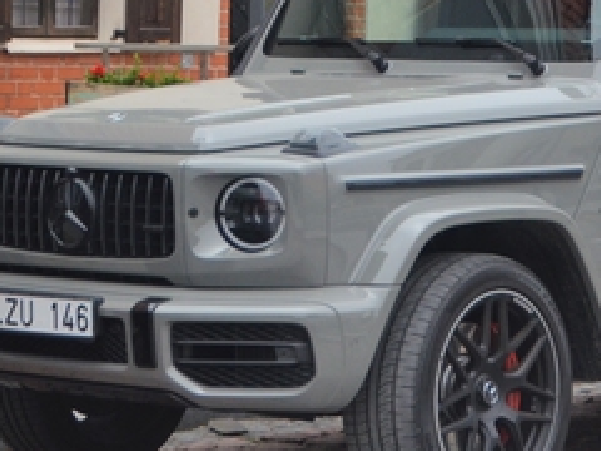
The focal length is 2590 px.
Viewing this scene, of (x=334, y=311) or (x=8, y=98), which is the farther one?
(x=8, y=98)

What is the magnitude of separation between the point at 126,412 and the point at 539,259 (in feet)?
4.84

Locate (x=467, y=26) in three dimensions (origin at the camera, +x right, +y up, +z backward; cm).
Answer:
(52, 62, -811)

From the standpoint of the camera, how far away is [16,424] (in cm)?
810

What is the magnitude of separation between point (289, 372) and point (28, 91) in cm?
1264

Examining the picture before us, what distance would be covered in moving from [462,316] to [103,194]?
105cm

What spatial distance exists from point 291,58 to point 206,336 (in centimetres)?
179

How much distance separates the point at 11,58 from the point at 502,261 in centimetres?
1228

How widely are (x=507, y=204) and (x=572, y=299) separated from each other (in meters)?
0.51

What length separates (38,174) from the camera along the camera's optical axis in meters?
7.46

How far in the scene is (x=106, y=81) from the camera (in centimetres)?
1554

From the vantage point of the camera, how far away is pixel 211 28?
20871 millimetres

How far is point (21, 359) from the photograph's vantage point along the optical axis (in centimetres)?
739

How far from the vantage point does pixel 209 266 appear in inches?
276

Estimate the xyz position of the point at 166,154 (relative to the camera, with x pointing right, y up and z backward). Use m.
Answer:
(-0.37, 0.20, -7.11)

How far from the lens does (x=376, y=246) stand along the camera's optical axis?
23.2ft

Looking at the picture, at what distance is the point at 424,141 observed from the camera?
7.22 m

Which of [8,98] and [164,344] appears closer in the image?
[164,344]

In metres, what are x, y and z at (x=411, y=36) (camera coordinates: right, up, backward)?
(0.35, 0.60, -8.19)

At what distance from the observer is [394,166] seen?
713 centimetres
